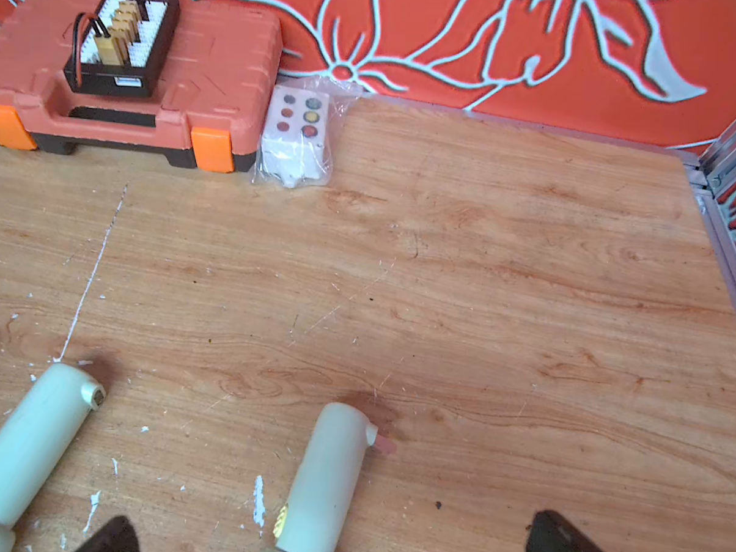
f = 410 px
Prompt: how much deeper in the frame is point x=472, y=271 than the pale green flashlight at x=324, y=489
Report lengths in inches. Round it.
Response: 6

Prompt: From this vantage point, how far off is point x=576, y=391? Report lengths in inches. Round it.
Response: 13

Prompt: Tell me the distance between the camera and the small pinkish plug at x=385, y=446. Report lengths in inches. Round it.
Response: 11

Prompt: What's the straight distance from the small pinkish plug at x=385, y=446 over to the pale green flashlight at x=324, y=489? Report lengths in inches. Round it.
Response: 2

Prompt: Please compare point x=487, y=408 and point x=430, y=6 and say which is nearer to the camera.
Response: point x=487, y=408

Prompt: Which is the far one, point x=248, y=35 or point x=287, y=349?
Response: point x=248, y=35

